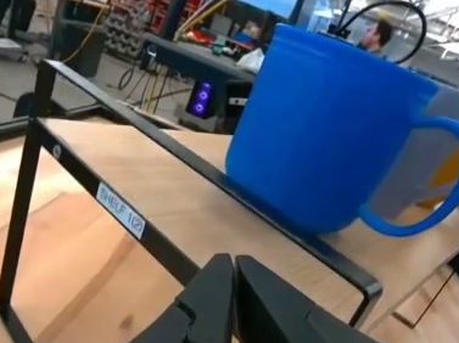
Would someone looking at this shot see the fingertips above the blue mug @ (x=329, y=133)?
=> No.
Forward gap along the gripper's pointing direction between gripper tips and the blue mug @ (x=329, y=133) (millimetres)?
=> 85 mm.
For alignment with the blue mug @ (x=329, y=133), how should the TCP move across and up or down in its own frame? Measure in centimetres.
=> 5.0 cm right, then 2.4 cm up.
